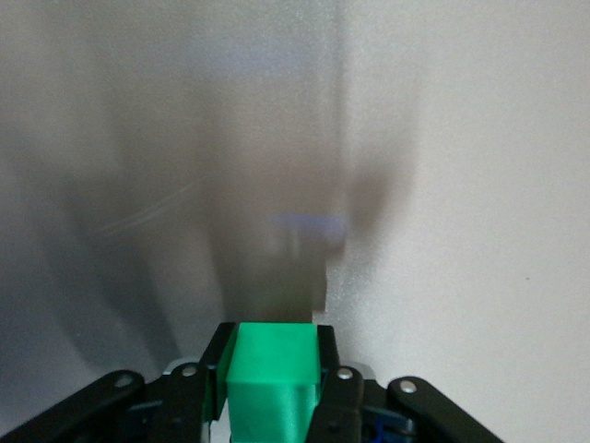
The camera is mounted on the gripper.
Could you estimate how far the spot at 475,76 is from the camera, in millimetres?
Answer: 126 mm
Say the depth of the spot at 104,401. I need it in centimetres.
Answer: 10.0 cm
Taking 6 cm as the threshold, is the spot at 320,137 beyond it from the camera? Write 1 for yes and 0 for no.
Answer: 1
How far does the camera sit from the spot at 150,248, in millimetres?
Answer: 156 mm
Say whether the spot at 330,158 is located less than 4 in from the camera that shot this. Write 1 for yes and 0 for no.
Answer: 0
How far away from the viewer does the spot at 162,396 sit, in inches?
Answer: 4.3 in
